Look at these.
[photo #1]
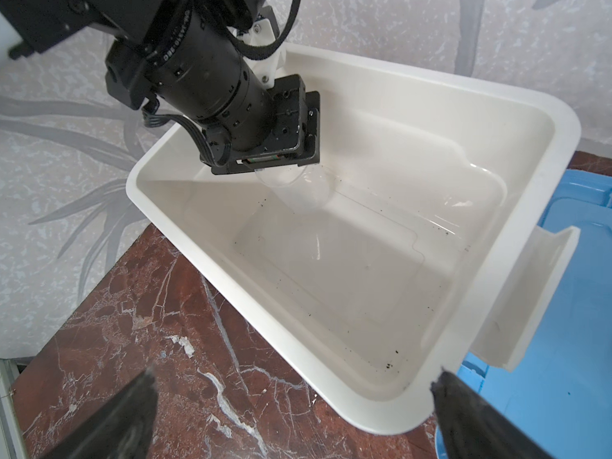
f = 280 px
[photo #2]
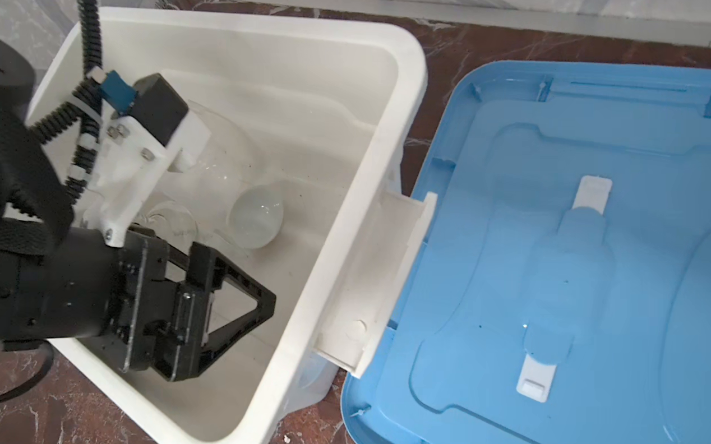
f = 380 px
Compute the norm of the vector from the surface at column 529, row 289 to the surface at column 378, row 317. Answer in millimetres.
Straight line: 173 millimeters.
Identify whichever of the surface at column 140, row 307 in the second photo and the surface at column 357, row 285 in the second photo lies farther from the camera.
The surface at column 357, row 285 in the second photo is farther.
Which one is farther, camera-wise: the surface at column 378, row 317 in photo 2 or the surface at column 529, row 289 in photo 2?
The surface at column 529, row 289 in photo 2 lies farther out.
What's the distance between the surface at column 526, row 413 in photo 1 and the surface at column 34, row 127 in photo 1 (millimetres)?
approx 654 millimeters
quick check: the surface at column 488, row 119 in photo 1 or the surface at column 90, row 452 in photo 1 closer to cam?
The closer one is the surface at column 90, row 452 in photo 1.
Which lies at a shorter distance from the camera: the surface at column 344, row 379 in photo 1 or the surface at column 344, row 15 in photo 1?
The surface at column 344, row 379 in photo 1 is closer.
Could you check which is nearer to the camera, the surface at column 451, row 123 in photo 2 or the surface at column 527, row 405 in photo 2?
The surface at column 527, row 405 in photo 2 is in front.
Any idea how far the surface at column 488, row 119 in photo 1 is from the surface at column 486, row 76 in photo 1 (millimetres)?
Just about 234 millimeters.
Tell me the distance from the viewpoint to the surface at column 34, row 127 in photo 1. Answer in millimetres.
Around 368 millimeters.
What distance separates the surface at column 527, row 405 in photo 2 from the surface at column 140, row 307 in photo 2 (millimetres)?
I'd say 270 millimeters.
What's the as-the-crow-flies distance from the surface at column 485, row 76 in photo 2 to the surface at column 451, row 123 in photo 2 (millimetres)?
49 millimeters
